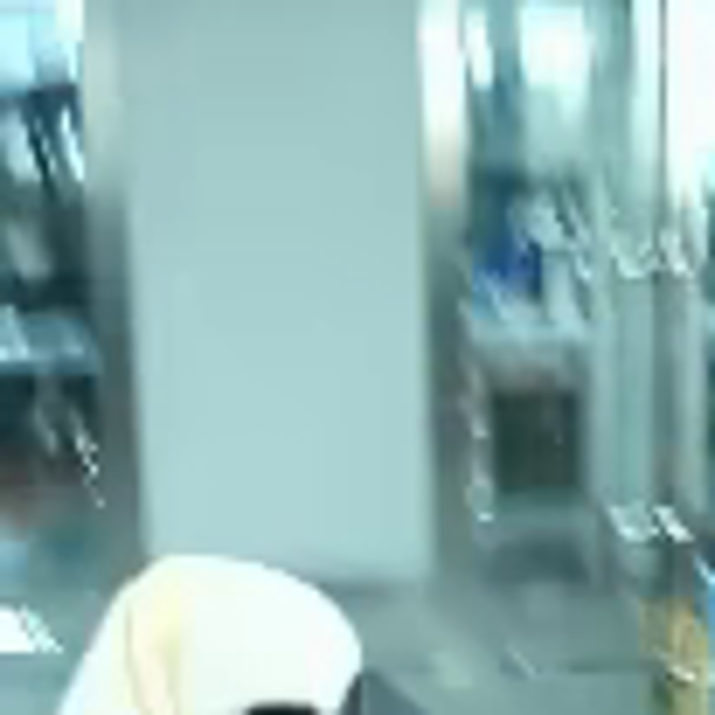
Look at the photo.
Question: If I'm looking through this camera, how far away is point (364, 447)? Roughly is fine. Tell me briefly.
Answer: About 193 centimetres from the camera.

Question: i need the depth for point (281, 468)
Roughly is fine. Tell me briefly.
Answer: About 192 centimetres.

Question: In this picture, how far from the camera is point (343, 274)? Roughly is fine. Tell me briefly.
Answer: The camera is 193 centimetres from point (343, 274).

